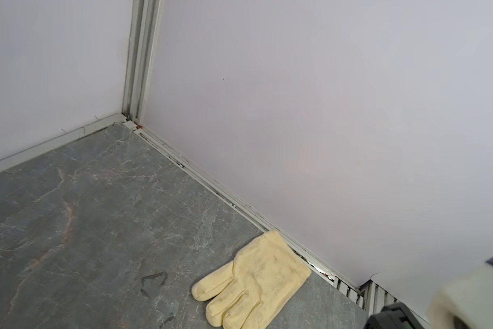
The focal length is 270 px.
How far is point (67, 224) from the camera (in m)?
0.44
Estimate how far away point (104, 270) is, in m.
0.43
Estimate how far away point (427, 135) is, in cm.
49.0
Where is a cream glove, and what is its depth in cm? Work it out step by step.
Location: (253, 280)
Endpoints: (230, 262), (277, 313)
Size in pixels = √((277 - 230)² + (313 - 262)²) = 69 px
Actual size ≈ 12.9 cm
Depth = focal length · actual size / size in pixels = 270 · 12.9 / 69 = 50.5 cm
